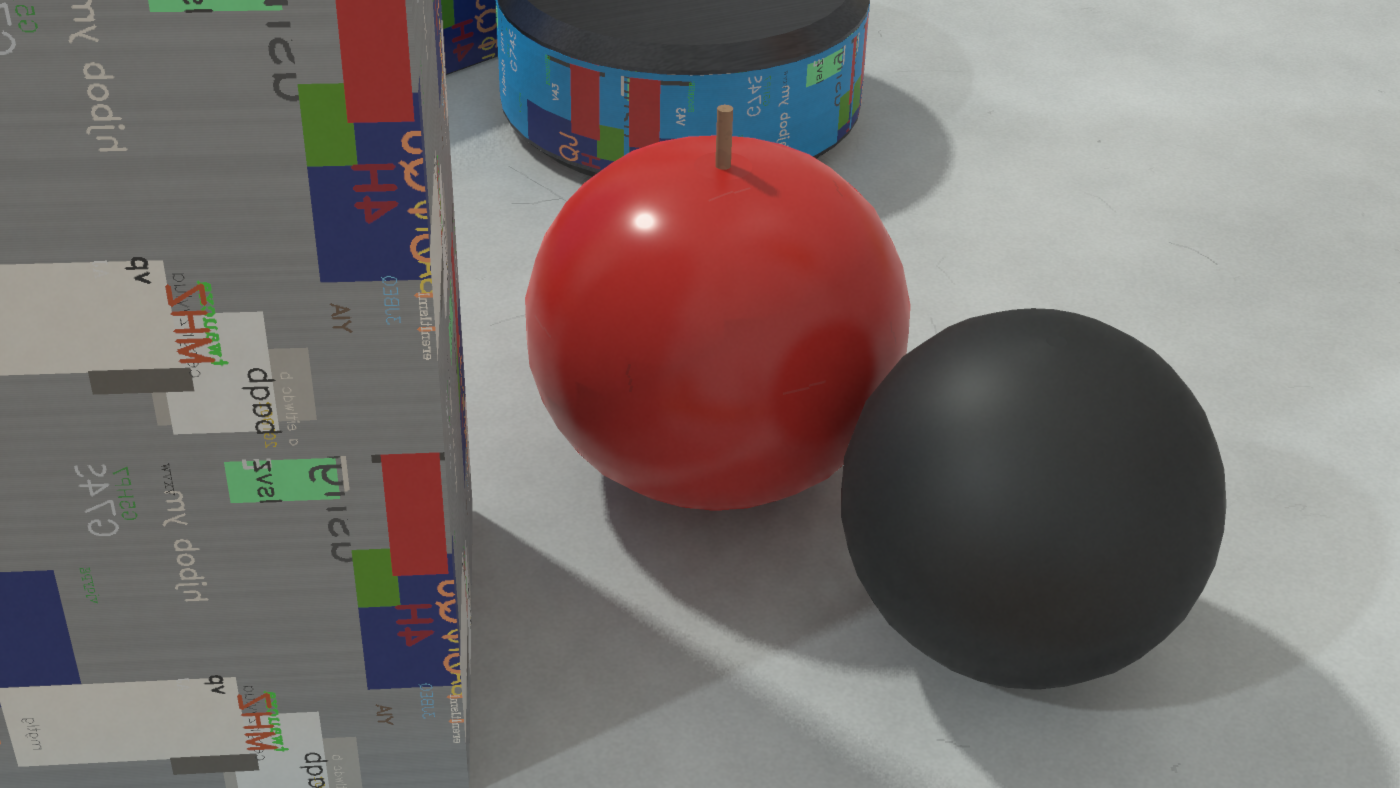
### How far does the spot at (386, 92) sit from the can at (678, 72)?
A. 379 millimeters
B. 192 millimeters
B

### Estimate the distance from the camera to the can at (678, 72).
A. 145 millimeters
B. 382 millimeters
C. 236 millimeters
B

### How far off is the ball at (1033, 498) from whoever took this picture?
A. 1652 millimeters
B. 464 millimeters
C. 246 millimeters
D. 876 millimeters
C

### Distance, the spot at (890, 601) to the ball at (1033, 498)?
A. 30 millimeters
B. 56 millimeters
A

### distance from the spot at (1040, 545) to the spot at (873, 55)?
A. 2369 millimeters
B. 513 millimeters
C. 239 millimeters
D. 1103 millimeters
C

